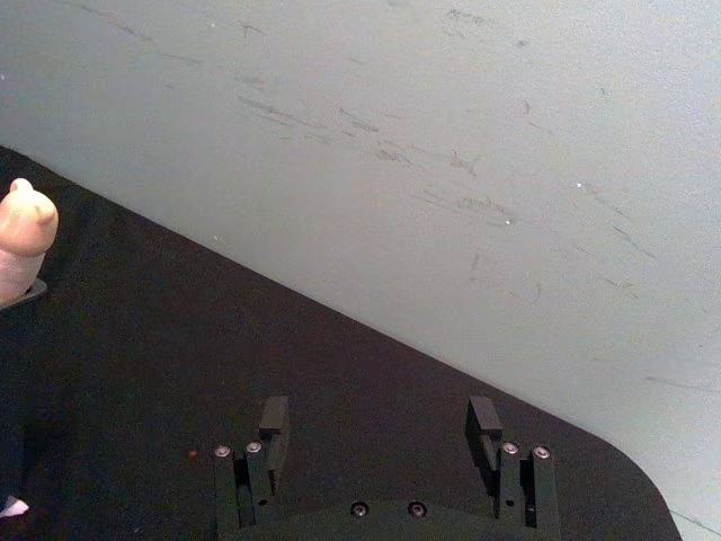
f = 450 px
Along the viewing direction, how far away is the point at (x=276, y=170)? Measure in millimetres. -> 428
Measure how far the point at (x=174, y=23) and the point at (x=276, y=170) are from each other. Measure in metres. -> 0.161
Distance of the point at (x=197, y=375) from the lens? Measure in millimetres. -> 325
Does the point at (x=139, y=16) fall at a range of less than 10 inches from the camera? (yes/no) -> no
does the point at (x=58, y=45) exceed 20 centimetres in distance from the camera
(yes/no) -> yes
